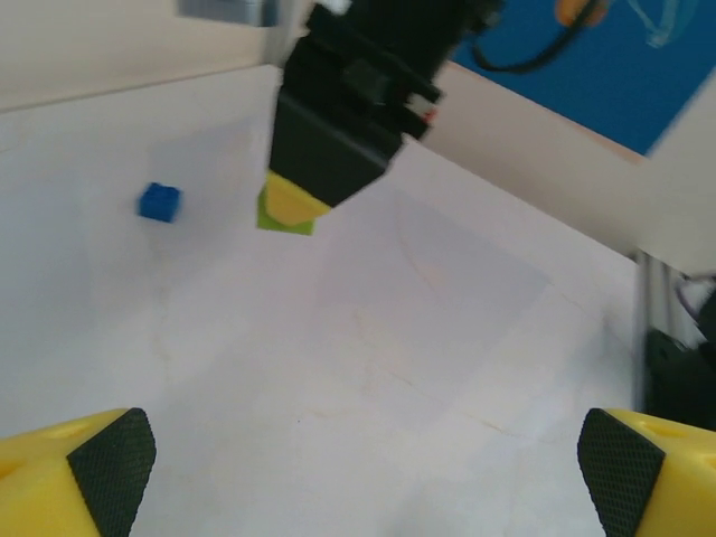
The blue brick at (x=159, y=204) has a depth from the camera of forty-one centimetres.
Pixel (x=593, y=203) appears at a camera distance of sixty-nine centimetres.
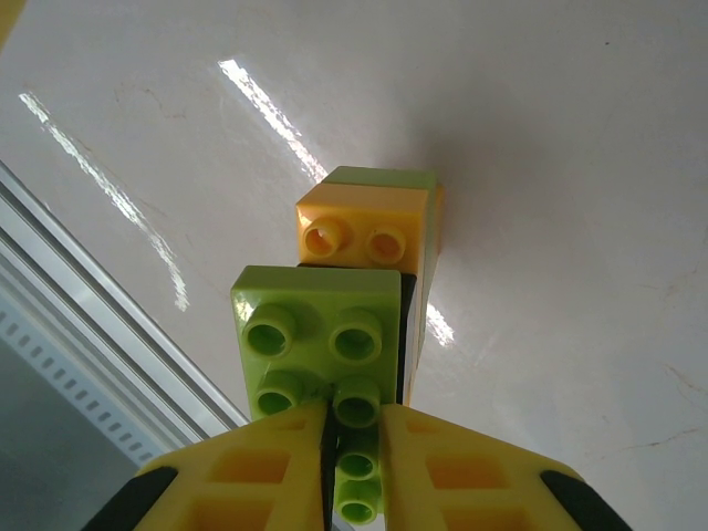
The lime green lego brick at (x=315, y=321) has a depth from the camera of nine centimetres.
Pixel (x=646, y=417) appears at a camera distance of nineteen centimetres.
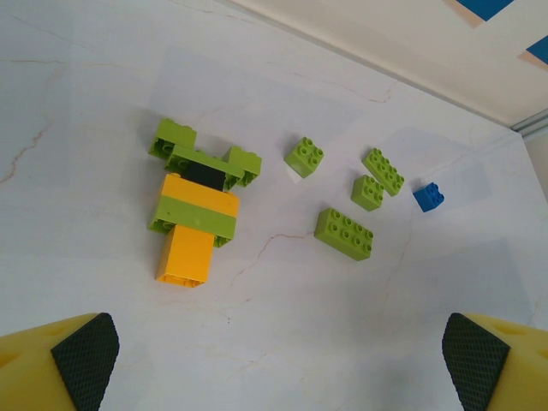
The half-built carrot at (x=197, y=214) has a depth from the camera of twenty-six centimetres.
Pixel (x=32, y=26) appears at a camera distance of twenty-eight centimetres.
